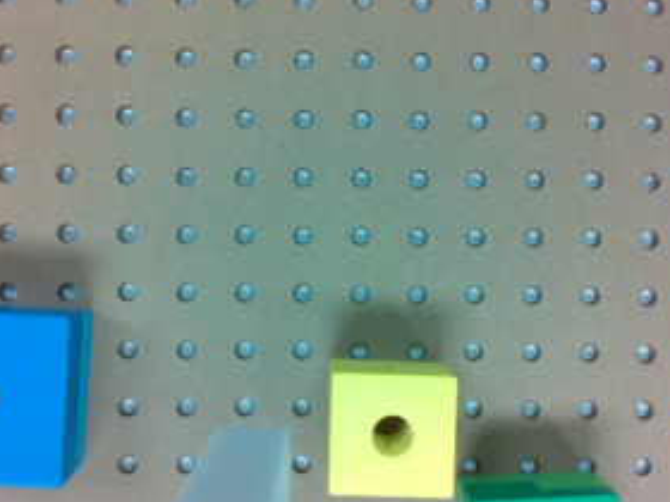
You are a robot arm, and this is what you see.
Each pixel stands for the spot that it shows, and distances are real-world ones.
need distance the point at (147,448) to the point at (458,89)
A rough figure will do.
Answer: 20 cm
Let me know whether the point at (458,89) is farther from the camera than 50 cm. Answer yes or no.
Answer: No
How far away from the viewer does the point at (573,158) sit? A rough figure will do.
Answer: 31 cm
Say the depth of the point at (491,89). A rough figure will do.
Answer: 31 cm
How far away does the point at (491,132) sit from the point where this was shot? A rough figure will do.
Answer: 31 cm
